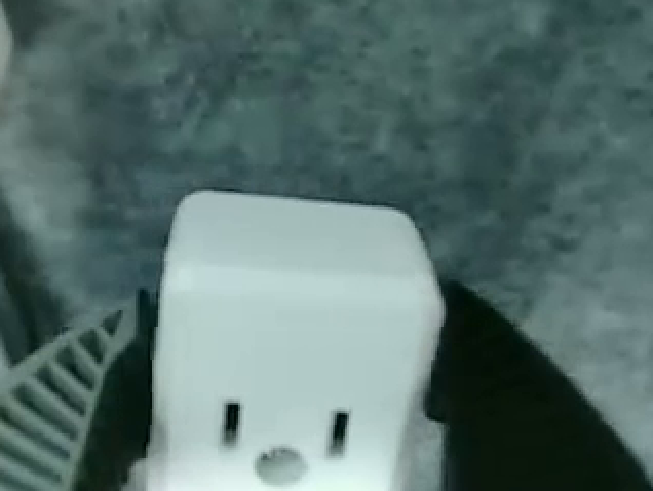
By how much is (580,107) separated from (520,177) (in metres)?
0.01

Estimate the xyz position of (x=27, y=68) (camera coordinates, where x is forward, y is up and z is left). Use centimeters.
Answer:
(10.5, 2.1, 3.5)

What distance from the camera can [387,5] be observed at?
0.337 ft

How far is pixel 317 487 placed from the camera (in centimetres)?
11.0

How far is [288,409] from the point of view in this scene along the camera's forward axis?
10.5 cm

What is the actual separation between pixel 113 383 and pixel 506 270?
0.165ft

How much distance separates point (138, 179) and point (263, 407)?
3.1cm

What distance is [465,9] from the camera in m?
0.10

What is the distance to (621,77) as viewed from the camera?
0.356 ft

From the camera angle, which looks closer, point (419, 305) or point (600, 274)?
point (419, 305)

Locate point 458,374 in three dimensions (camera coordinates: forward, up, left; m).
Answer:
(0.106, -0.014, -0.015)

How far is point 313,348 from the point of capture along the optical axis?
10.0 cm

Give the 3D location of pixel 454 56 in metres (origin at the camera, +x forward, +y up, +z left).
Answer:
(0.106, 0.022, -0.015)

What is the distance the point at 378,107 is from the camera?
0.11 meters

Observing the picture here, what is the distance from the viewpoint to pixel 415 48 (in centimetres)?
10.5

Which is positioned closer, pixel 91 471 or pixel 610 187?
pixel 91 471

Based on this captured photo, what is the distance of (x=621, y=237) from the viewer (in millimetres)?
118

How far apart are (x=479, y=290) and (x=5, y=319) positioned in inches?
2.36

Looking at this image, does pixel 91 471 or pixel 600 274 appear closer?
pixel 91 471

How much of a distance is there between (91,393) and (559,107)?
0.205ft
